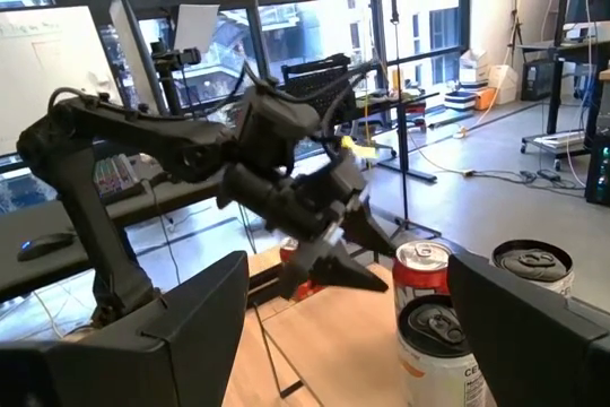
If the right side of the image is trimmed away right up to the gripper, is the white can @ (443, 380) removed? Return JSON. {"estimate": "yes"}
Which side of the image centre has room free of the red canned beverage @ (423, 254), left or right? Return JSON. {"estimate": "left"}
Does the red canned beverage @ (423, 254) fall short of being as far from the camera as the white can @ (443, 380)? Return JSON. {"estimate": "no"}
